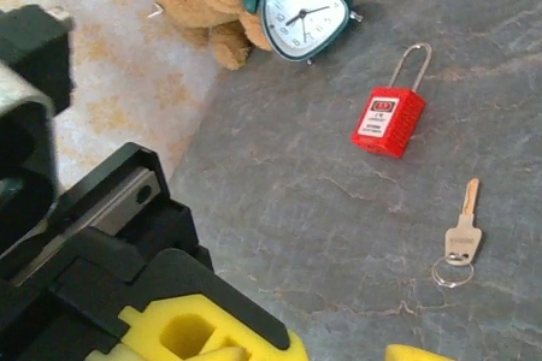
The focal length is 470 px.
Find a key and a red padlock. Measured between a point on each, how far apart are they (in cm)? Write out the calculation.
Key: at (463, 237), depth ≈ 26.8 cm
Red padlock: at (394, 110), depth ≈ 32.6 cm
Gap in the image plane ≈ 8.8 cm
Depth gap = 32.6 - 26.8 = 5.8 cm
Straight-line distance = √(gap in the image plane² + depth gap²) = √(8.8² + 5.8²) = 10.5 cm
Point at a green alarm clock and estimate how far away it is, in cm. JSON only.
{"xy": [302, 5], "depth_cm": 42.4}
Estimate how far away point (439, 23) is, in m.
0.358
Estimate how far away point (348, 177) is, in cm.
36.6
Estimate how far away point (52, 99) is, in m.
0.088
